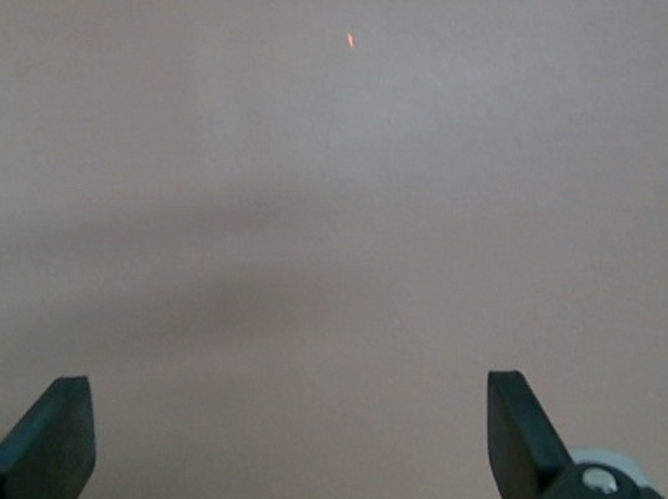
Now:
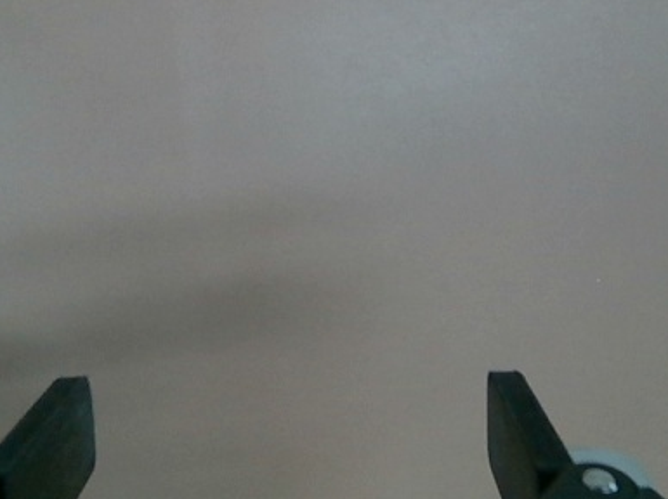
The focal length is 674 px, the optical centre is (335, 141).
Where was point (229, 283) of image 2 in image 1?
[264, 400]
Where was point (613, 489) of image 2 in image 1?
on the gripper
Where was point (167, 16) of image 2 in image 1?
[195, 120]
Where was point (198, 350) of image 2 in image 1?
[231, 473]
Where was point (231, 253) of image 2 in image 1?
[265, 369]
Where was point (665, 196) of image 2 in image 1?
out of view
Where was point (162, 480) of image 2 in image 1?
out of view
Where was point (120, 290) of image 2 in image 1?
[147, 410]
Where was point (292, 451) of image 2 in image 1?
out of view
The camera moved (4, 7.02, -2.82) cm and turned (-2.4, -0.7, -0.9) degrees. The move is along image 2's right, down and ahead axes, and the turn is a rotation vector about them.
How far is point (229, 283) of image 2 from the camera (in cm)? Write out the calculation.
In image 1: (264, 400)
Lens distortion: small
Without the rotation = (264, 400) rotated by (2.4, 0.7, 0.9) degrees = (270, 367)
Disparity in y = 367 - 283 = 84 px
Pixels from centre = 367 - 141 = 226 px
Depth = (focal length × move down - pixels from centre × move ahead) / disparity = (674 × 7.02 - 226 × (-2.82)) / 84 = (4731.48 - (-637.32)) / 84 = 5368.8 / 84 = 63.9 cm
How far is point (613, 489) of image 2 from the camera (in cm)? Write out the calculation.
In image 1: it moves with the camera, so can't triangulate
Depth ≈ 10.1 cm
